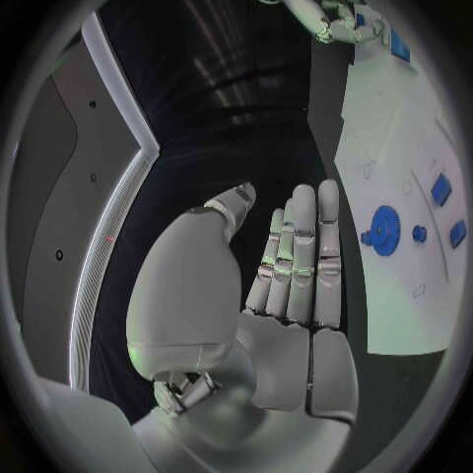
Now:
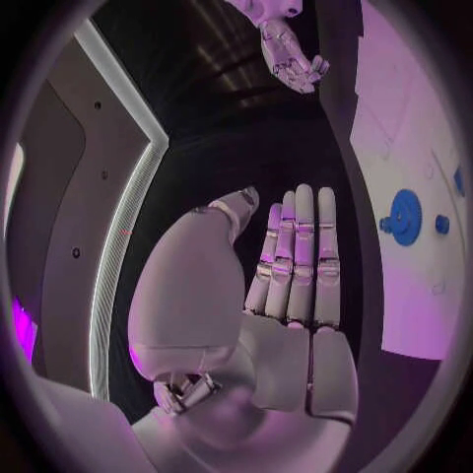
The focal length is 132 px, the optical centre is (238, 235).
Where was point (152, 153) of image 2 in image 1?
[142, 160]
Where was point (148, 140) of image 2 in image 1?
[139, 147]
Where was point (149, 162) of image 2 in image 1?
[138, 169]
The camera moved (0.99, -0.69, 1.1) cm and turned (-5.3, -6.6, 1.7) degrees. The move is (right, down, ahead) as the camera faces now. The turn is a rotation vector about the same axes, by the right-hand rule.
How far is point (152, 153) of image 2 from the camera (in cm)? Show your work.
Same point in image 1: (142, 160)
Lens distortion: too large to triangulate
Depth ≈ 126.3 cm
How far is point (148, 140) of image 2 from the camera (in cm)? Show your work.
Same point in image 1: (139, 147)
Lens distortion: too large to triangulate
Depth ≈ 123.3 cm
